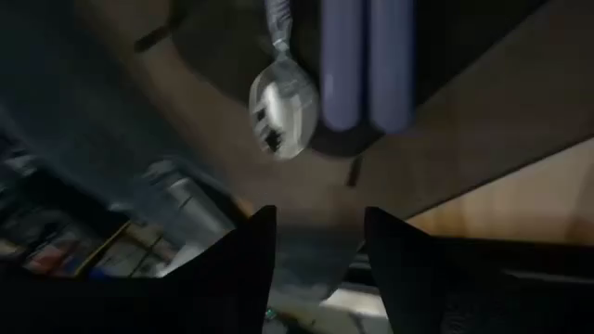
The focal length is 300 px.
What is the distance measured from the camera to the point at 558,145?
4.94 inches

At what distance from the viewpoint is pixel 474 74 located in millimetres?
116

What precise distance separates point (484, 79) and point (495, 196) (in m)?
0.07

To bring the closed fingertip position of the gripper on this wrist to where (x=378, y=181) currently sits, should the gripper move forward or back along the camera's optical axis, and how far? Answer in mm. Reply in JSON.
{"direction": "forward", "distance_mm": 69}

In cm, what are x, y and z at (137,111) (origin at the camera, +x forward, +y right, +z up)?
(20.4, -11.0, 4.0)

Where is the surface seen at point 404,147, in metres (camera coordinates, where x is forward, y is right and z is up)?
(0.154, 0.054, 0.012)

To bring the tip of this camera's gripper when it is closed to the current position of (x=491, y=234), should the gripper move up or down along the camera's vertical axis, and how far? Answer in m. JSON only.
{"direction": "down", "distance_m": 0.020}

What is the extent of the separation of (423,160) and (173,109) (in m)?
0.16

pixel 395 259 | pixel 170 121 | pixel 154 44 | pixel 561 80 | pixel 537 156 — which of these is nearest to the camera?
pixel 395 259

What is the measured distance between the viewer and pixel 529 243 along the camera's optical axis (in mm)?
175

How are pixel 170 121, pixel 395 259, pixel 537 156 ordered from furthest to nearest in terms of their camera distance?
pixel 170 121 > pixel 537 156 > pixel 395 259

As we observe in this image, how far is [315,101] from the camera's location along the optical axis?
0.452ft

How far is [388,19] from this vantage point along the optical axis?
0.10 m

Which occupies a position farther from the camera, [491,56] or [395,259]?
[491,56]

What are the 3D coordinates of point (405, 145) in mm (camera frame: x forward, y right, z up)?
(153, 54, 13)

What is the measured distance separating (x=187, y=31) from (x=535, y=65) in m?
0.15

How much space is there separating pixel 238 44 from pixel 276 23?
0.095 ft

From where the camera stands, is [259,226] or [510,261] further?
[510,261]

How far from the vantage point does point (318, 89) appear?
140mm

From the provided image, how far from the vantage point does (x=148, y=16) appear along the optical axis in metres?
0.15

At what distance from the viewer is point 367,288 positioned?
0.845 ft

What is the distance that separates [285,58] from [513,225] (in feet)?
0.51

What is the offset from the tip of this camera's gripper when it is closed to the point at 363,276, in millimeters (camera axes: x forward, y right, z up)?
(145, 44, -72)

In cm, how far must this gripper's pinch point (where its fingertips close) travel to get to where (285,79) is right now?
6.3

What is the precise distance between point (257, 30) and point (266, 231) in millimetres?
95

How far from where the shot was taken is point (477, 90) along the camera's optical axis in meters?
0.12

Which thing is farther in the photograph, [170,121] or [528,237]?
[170,121]
